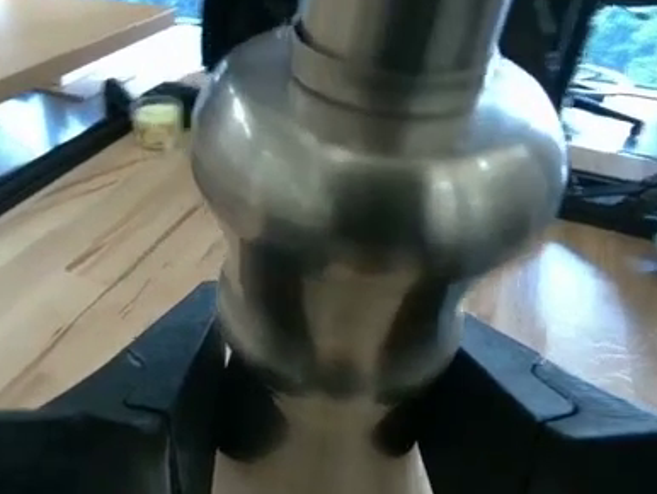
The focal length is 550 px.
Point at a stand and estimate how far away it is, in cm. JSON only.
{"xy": [383, 227], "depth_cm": 5.6}
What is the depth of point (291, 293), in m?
0.064
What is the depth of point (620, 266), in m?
0.475
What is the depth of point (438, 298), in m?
0.062
